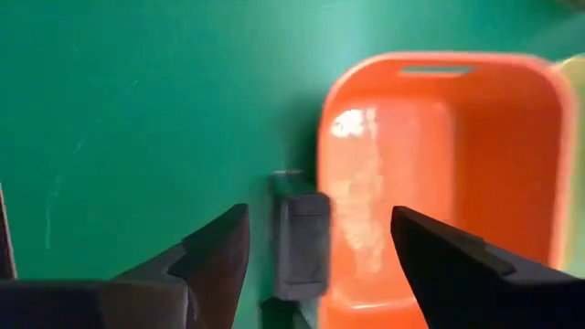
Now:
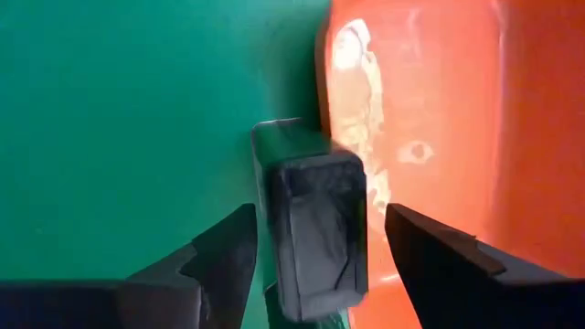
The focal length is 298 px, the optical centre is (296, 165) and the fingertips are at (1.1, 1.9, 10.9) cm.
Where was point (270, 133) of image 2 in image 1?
[279, 179]
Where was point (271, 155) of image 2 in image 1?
[278, 191]
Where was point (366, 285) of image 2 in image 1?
[328, 283]
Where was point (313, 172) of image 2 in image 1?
[303, 203]
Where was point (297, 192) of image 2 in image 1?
[293, 214]
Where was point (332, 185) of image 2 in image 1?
[315, 213]
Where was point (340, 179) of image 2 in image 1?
[320, 210]
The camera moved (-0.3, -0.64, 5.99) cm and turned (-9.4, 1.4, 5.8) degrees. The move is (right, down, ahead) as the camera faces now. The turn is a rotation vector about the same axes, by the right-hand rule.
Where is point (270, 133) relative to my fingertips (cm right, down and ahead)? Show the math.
Same point in image 1: (279, 179)
Lens distortion: small
Without the rotation = (279, 179) rotated by (9.4, -1.4, -5.8) degrees = (271, 132)
Parallax in x = 271 - 270 = 1 px, too small to triangulate
Depth ~ 14.3 cm
Right of the camera = (x - centre x) * depth / focal length = (270 - 296) * 14.3 / 298 = -1.2 cm
Down from the camera = (y - centre y) * depth / focal length = (133 - 165) * 14.3 / 298 = -1.5 cm
Offset = (right, down, depth) - fingertips = (-1.2, -1.5, 14.3) - (1.1, 1.9, 10.9) = (-2.3, -3.4, 3.4) cm
Between the fingers? no
